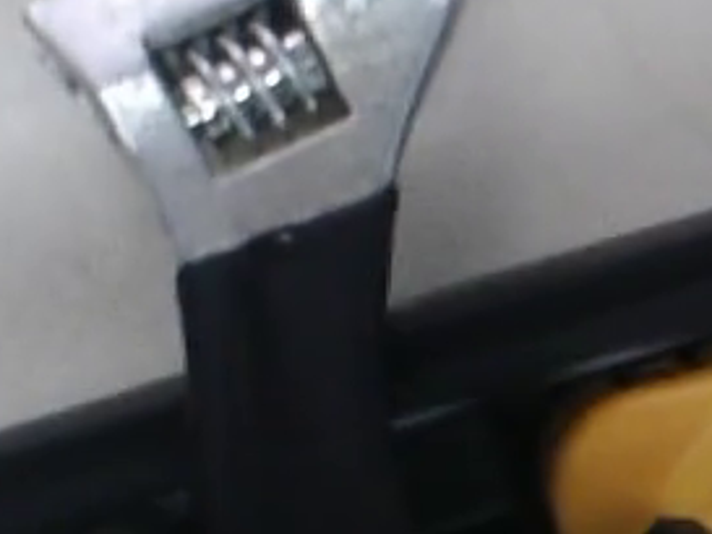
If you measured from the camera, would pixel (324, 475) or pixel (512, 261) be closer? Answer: Pixel (324, 475).
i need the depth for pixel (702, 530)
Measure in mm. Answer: Roughly 114 millimeters.
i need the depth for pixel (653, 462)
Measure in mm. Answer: Roughly 129 millimeters.
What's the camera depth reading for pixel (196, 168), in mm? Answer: Roughly 122 millimeters.
